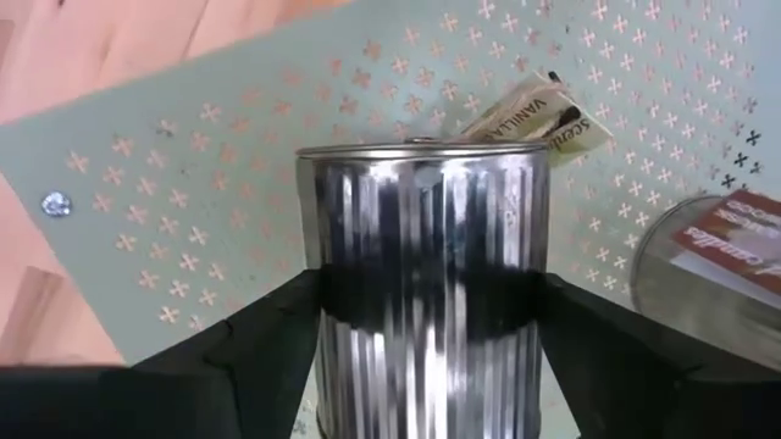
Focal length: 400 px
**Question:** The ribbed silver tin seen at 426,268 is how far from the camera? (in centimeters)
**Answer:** 8.7 cm

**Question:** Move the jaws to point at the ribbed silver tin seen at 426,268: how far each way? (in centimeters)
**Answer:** left 0.2 cm; up 1.5 cm

